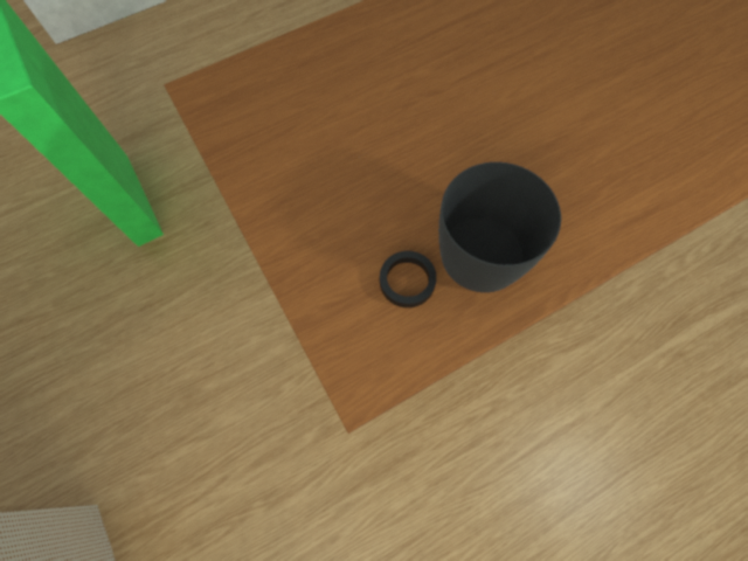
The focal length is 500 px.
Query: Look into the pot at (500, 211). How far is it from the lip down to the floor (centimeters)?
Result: ~16 centimetres.
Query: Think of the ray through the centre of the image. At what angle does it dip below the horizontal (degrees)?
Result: ~68°.
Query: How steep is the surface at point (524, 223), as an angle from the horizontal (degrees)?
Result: ~81°.
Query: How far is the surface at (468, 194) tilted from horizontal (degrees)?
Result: ~84°.
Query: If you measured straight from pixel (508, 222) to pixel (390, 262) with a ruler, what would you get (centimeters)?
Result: ~24 centimetres.
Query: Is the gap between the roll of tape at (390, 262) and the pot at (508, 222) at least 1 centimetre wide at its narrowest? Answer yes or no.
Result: Yes.
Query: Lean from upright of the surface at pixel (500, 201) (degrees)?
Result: ~8°.
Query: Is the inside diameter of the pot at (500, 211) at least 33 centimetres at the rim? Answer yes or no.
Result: No.
